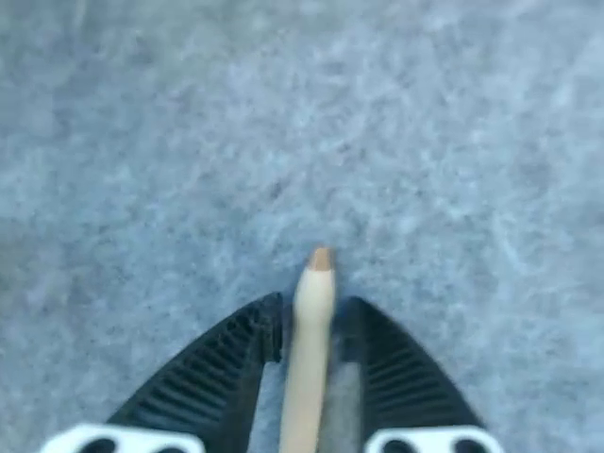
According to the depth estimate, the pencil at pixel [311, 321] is 4 in from the camera.
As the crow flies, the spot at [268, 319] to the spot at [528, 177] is 3 in.
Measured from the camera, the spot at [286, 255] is 5 in away.
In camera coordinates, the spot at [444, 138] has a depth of 4 in.
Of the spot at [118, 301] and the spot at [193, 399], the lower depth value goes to the spot at [193, 399].
